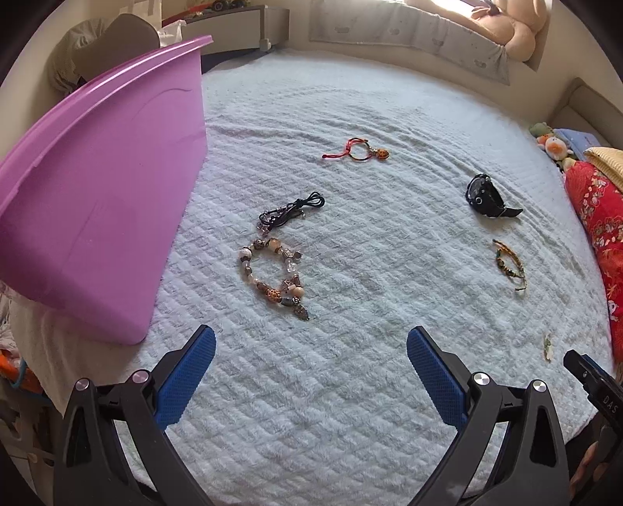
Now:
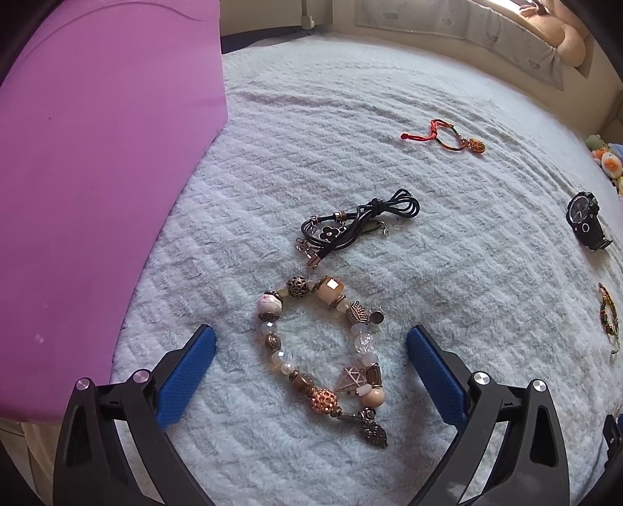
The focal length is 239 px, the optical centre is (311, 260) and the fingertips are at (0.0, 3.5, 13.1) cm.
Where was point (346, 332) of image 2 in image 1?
[283, 264]
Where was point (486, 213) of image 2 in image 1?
[375, 199]
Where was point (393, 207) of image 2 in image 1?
[309, 202]
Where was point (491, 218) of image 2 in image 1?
[378, 202]
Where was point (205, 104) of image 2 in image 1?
[191, 138]
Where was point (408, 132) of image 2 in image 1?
[328, 152]
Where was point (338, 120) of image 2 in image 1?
[282, 148]
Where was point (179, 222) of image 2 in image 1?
[189, 219]
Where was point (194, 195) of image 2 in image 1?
[196, 204]
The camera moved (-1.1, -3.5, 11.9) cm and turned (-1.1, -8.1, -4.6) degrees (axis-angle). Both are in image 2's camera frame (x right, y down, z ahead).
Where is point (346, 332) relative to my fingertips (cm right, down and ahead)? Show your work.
Match in image 1: (283, 264)
Lens distortion: small
With the camera's turn undone = (283, 264) rotated by (1.1, 8.1, 4.6) degrees = (317, 259)
Shift in y = 259 - 332 = -73 px
Pixels from centre = 259 - 260 = -1 px
Depth = (focal length × move down - pixels from centre × move ahead) / shift = (239 × (-3.5) - (-1) × 11.9) / (-73) = (-836.5 - (-11.9)) / (-73) = -824.6 / (-73) = 11.3 cm
Right of the camera ≈ 1.7 cm
Down from the camera ≈ 3.6 cm
From the fingertips = (right, down, depth) - fingertips = (1.7, 3.6, 11.3) - (0.0, 3.5, 13.1) = (1.7, 0.1, -1.8) cm
Would the fingertips close on that exact spot? yes
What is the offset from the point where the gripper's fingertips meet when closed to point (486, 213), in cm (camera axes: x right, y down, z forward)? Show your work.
Match in image 1: (375, 199)
Lens distortion: too large to triangulate
Depth ≈ 14.3 cm
Right of the camera ≈ 13.2 cm
Down from the camera ≈ -3.6 cm
From the fingertips = (right, down, depth) - fingertips = (13.2, -3.6, 14.3) - (0.0, 3.5, 13.1) = (13.2, -7.1, 1.2) cm
Would the fingertips close on that exact spot? no
